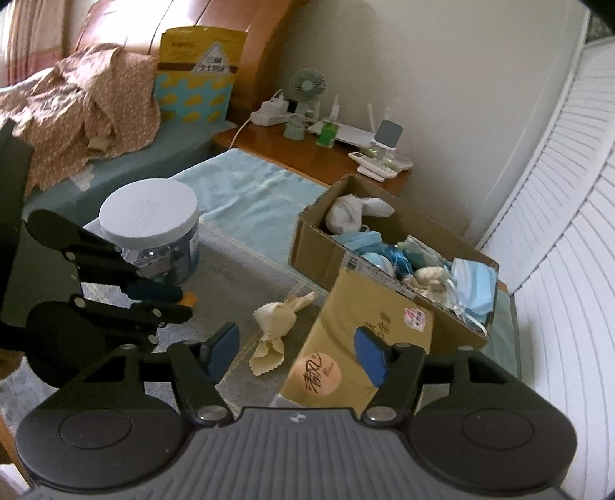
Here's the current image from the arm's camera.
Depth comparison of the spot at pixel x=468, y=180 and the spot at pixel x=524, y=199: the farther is the spot at pixel x=468, y=180.
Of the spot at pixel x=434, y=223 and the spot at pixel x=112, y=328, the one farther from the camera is the spot at pixel x=434, y=223.
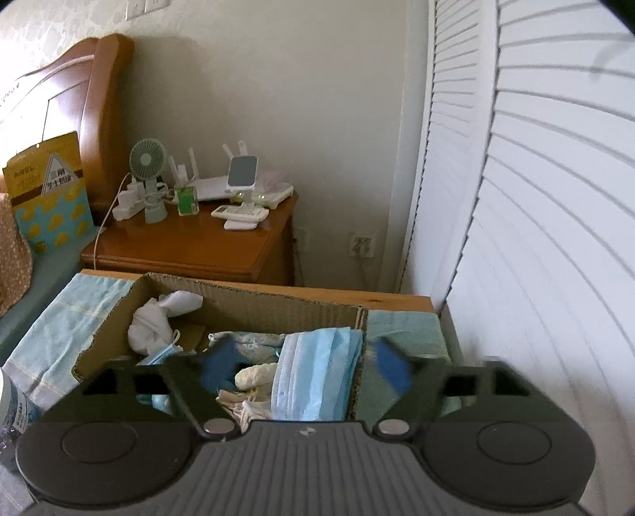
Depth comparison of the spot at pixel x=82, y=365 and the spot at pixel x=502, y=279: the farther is the spot at pixel x=502, y=279.
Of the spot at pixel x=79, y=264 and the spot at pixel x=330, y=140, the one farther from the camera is the spot at pixel x=330, y=140.
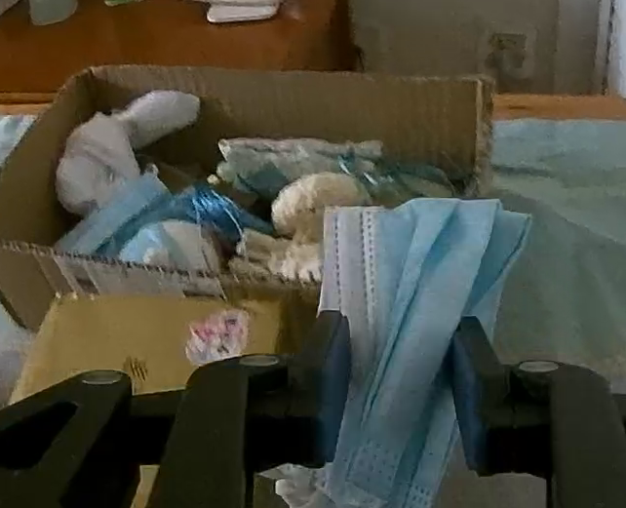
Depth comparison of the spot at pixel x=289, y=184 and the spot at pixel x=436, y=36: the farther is the spot at pixel x=436, y=36.
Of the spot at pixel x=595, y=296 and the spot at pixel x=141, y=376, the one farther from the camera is the spot at pixel x=595, y=296.
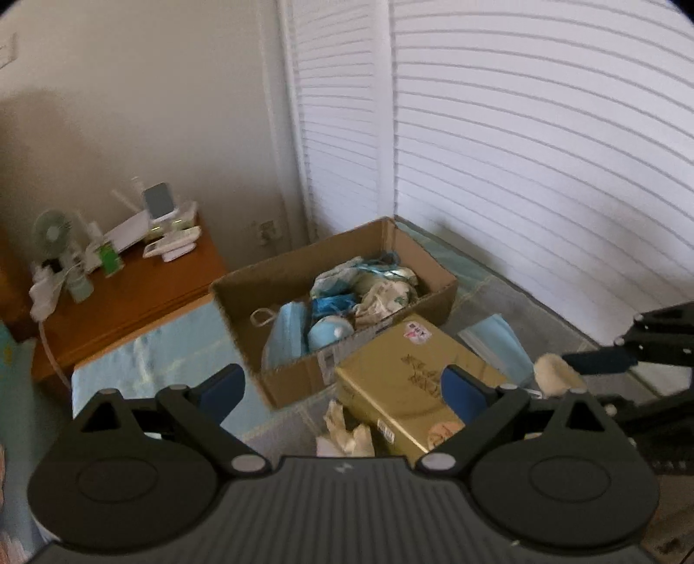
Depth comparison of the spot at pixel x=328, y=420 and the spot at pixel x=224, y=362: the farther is the spot at pixel x=224, y=362.
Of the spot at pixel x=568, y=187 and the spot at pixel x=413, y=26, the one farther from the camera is the spot at pixel x=413, y=26.
